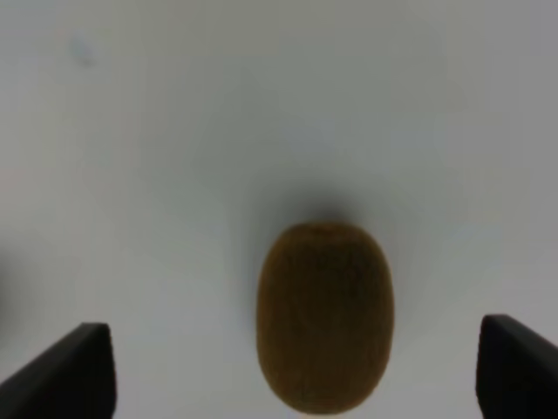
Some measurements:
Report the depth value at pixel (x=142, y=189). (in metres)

Maybe 0.221 m.

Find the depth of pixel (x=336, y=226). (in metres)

I'd say 0.223 m.

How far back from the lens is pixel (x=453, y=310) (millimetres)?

I'd say 256 mm.

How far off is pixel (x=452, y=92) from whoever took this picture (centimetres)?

Approximately 23.1 cm.

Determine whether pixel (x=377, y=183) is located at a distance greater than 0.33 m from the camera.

no

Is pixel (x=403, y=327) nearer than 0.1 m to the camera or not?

no

